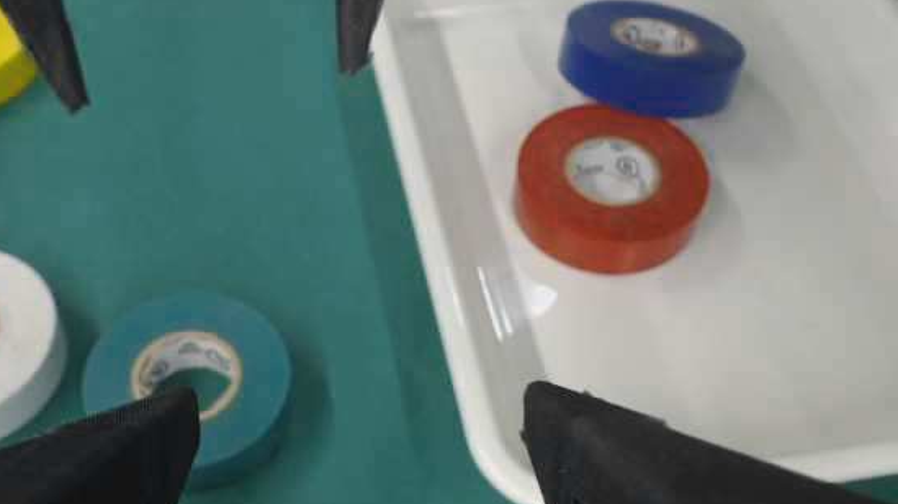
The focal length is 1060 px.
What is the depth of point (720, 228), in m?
0.426
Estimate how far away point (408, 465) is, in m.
0.366
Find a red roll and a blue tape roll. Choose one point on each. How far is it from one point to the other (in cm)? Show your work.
Red roll: pixel (612, 185), depth ≈ 42.0 cm
Blue tape roll: pixel (648, 59), depth ≈ 42.5 cm
Gap across the image ≈ 5.4 cm
Depth gap = 42.5 - 42.0 = 0.5 cm
Total distance = √(gap across the image² + depth gap²) = √(5.4² + 0.5²) = 5.4 cm
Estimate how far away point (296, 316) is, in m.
0.400
